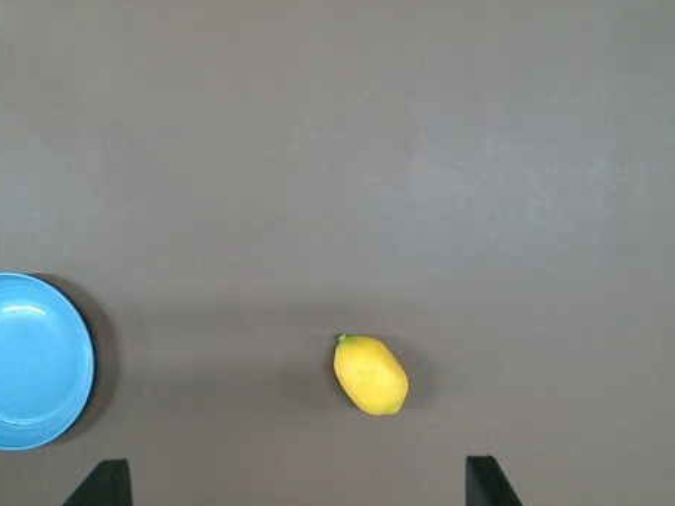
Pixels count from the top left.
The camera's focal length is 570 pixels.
Query: Is the lemon to the gripper's left or to its right?
Result: Pretty sure it's right.
Query: What forward distance along the approach axis separates the fingertips from the lemon, in mm?
Result: 374 millimetres or so.
